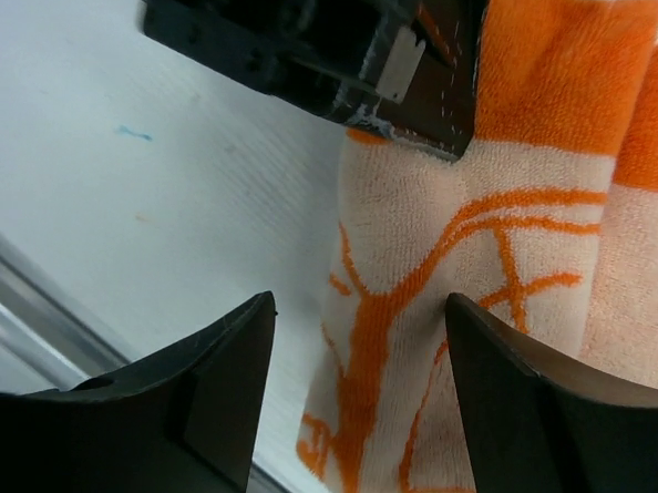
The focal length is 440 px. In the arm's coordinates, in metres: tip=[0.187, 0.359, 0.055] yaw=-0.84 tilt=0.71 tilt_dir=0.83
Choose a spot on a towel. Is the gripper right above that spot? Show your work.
Towel: pixel (567, 222)
Going straight down, the gripper lands at: (359, 302)
Error right in the picture ≈ 0.070 m
Error up in the picture ≈ 0.029 m
Picture right, in the arm's axes = (cos(yaw), sin(yaw)) = (cos(-0.84), sin(-0.84)) = (0.667, -0.745)
Picture up, in the arm's axes = (-sin(yaw), cos(yaw)) = (0.745, 0.667)
Move = error right · picture right + error up · picture up = 0.070 · (0.667, -0.745) + 0.029 · (0.745, 0.667) = (0.068, -0.033) m
New position = tip + move = (0.187, 0.359) + (0.068, -0.033) = (0.255, 0.326) m
Distance to move = √(0.068² + (-0.033)²) = 0.076 m
Lined up (within 0.02 m)? 0.076 ≥ 0.02, so no
